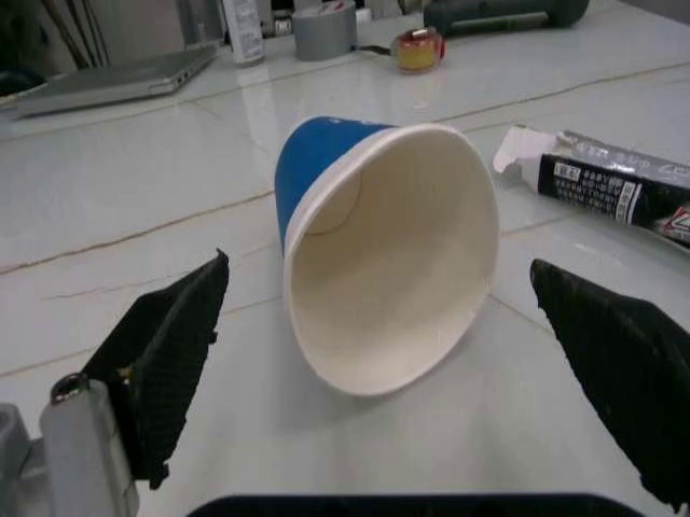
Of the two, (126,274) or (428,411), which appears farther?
(126,274)

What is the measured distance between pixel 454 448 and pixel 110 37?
293.8 centimetres

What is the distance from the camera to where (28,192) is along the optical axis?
0.36 metres

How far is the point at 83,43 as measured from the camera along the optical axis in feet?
7.03

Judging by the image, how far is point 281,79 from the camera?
19.86 inches

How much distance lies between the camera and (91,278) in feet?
0.80

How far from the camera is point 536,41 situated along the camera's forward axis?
1.480 ft

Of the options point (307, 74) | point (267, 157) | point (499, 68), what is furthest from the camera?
point (307, 74)

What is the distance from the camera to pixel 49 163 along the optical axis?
0.42 m

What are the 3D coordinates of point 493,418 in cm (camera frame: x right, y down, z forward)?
(6.0, 4.8, 13.9)

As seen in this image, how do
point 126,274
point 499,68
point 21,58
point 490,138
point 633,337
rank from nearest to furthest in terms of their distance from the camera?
point 633,337 < point 126,274 < point 490,138 < point 499,68 < point 21,58

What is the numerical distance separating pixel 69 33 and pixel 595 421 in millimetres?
2850

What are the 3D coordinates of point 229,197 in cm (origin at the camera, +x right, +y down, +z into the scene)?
(-9.6, -3.8, 29.3)

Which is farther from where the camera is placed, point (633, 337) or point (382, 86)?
point (382, 86)

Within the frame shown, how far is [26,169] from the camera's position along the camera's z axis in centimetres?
41.3

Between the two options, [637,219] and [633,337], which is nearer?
[633,337]

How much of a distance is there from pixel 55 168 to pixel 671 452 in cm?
52.7

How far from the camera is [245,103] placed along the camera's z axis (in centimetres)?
45.3

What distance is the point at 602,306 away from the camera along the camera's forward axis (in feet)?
0.28

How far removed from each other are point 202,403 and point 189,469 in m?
0.03

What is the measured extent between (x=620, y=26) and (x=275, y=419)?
1.817 ft

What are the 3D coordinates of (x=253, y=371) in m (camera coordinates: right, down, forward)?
(-0.044, 0.042, 0.171)

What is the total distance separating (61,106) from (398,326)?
654 millimetres
